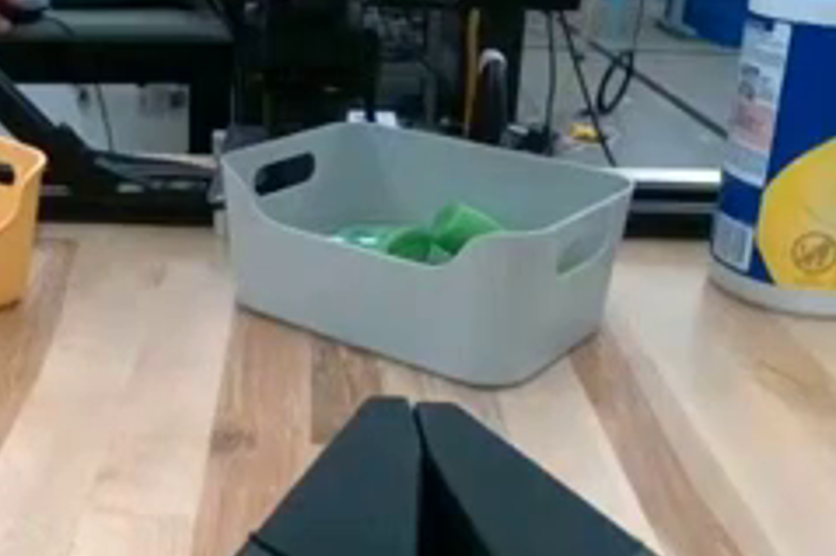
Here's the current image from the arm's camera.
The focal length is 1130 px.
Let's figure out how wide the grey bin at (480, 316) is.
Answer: 20.3 centimetres
